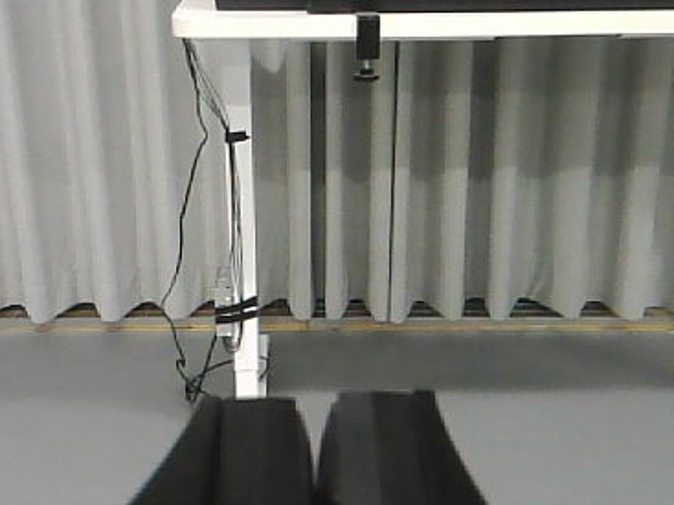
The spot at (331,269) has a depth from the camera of 6.9 ft.
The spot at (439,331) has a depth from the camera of 7.1 ft.
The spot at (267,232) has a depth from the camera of 6.9 ft.
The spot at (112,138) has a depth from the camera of 6.6 ft.
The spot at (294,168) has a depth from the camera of 6.6 ft.
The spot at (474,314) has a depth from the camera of 7.2 ft.
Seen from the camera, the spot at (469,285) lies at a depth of 7.2 ft.
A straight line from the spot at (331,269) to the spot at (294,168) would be 0.9 ft long.
